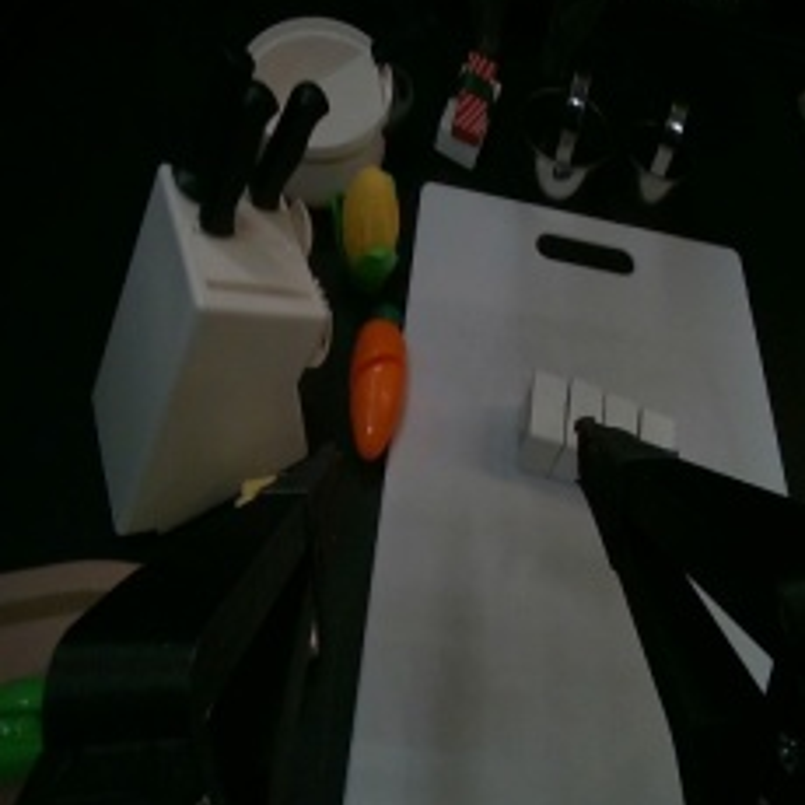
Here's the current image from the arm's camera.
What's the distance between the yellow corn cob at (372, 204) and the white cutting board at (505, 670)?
Looks like 22.7 centimeters.

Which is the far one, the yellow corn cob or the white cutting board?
I think the yellow corn cob.

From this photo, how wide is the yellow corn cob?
3.4 centimeters

